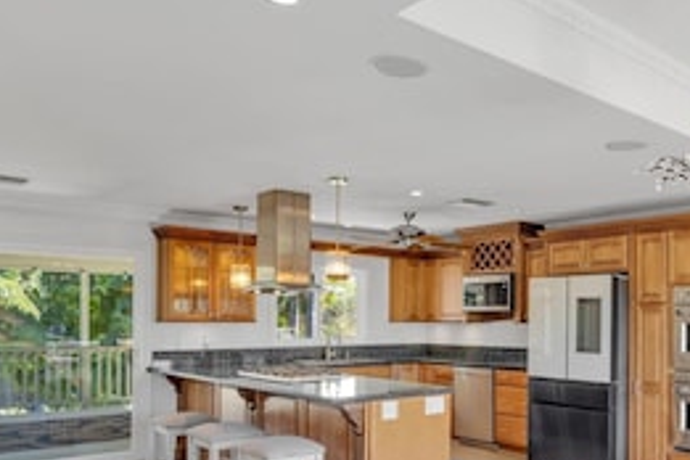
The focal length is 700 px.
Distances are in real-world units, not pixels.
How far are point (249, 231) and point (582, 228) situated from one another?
352 cm

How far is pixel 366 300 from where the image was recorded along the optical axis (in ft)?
29.2

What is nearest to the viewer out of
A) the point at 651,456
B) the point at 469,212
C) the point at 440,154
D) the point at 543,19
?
the point at 543,19

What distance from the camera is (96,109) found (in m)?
4.03

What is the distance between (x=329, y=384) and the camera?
5.23 meters

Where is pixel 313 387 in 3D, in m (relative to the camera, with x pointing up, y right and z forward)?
(-1.12, -0.19, 5.01)

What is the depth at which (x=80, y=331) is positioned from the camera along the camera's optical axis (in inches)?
285

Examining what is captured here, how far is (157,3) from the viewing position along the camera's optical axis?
269 cm

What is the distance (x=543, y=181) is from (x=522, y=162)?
657mm

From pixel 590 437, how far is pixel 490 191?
2.29 meters

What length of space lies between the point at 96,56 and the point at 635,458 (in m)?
4.88

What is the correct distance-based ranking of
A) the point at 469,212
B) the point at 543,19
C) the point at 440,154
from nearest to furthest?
the point at 543,19, the point at 440,154, the point at 469,212

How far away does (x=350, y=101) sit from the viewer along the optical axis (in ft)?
11.7

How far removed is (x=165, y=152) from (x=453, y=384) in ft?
14.8

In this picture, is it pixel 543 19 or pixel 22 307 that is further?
pixel 22 307

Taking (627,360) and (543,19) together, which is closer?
(543,19)

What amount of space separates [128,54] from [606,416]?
14.6ft

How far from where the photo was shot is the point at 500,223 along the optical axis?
7577mm

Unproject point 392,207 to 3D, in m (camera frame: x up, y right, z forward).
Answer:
(0.19, 0.50, 6.75)

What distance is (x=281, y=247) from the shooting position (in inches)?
223

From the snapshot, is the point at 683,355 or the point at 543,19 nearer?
the point at 543,19

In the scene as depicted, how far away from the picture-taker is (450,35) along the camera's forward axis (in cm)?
269

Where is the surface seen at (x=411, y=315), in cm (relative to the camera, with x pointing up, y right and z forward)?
(-110, 88, 887)
